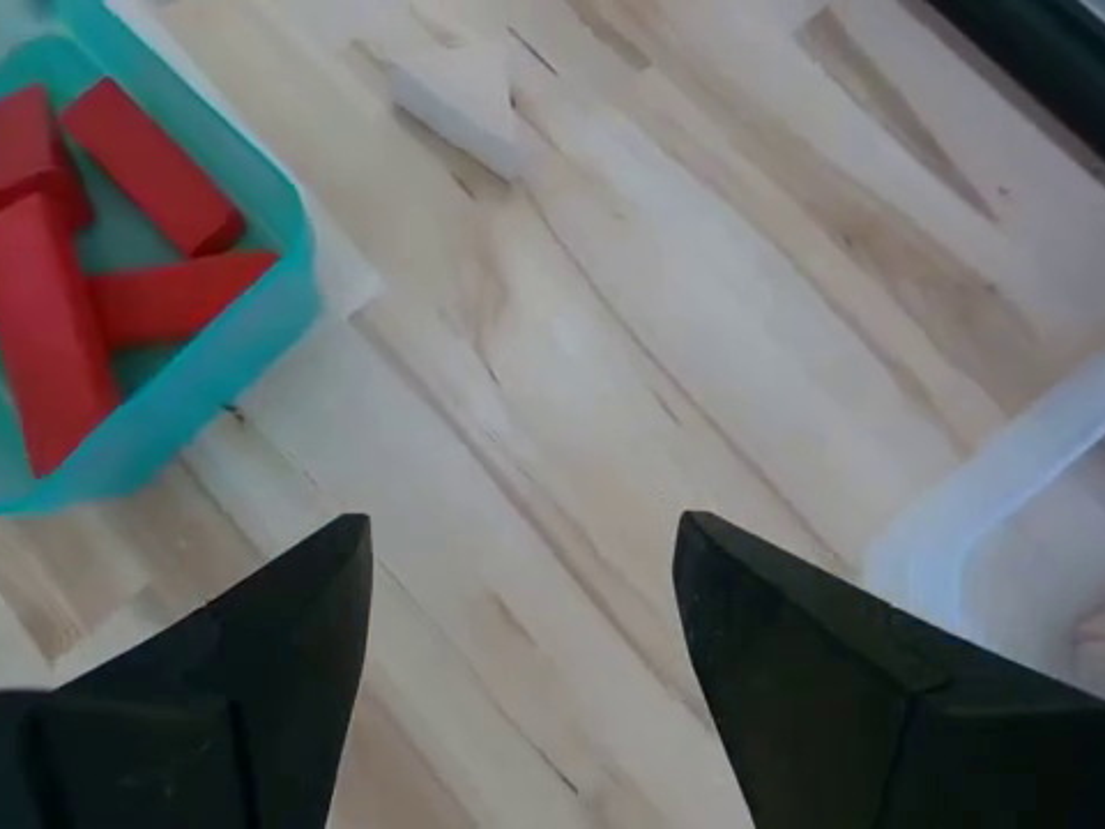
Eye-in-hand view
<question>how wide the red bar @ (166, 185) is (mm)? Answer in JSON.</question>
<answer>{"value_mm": 25}</answer>
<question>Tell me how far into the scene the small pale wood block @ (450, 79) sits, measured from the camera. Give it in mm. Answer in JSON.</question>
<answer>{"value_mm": 284}</answer>
